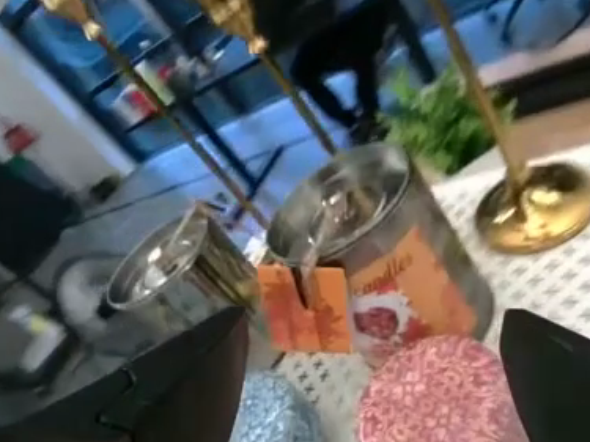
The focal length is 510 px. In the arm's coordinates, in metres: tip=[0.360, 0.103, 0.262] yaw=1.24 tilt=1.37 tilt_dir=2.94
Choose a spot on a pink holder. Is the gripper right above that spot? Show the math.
Pink holder: at (436, 409)
Where the gripper would land: below the image
Error right in the image ≈ -0.015 m
Error up in the image ≈ 0.039 m
Image right, in the arm's axes = (cos(yaw), sin(yaw)) = (cos(1.24), sin(1.24)) = (0.325, 0.946)
Image up, in the arm's axes = (-sin(yaw), cos(yaw)) = (-0.946, 0.325)
Move = error right × image right + error up × image up = -0.015 × (0.325, 0.946) + 0.039 × (-0.946, 0.325) = (-0.042, -0.002) m
Target = tip + move = (0.360, 0.103) + (-0.042, -0.002) = (0.318, 0.101) m
Distance to move = √((-0.042)² + (-0.002)²) = 0.042 m
Lined up (within 0.02 m)? 0.042 ≥ 0.02, so no
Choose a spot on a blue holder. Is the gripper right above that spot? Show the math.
Blue holder: at (266, 441)
Where the gripper would land: below the image
Error right in the image ≈ -0.093 m
Error up in the image ≈ 0.055 m
Image right, in the arm's axes = (cos(yaw), sin(yaw)) = (cos(1.24), sin(1.24)) = (0.325, 0.946)
Image up, in the arm's axes = (-sin(yaw), cos(yaw)) = (-0.946, 0.325)
Move = error right × image right + error up × image up = -0.093 × (0.325, 0.946) + 0.055 × (-0.946, 0.325) = (-0.082, -0.070) m
Target = tip + move = (0.360, 0.103) + (-0.082, -0.070) = (0.278, 0.033) m
Distance to move = √((-0.082)² + (-0.070)²) = 0.108 m
Lined up (within 0.02 m)? 0.108 ≥ 0.02, so no
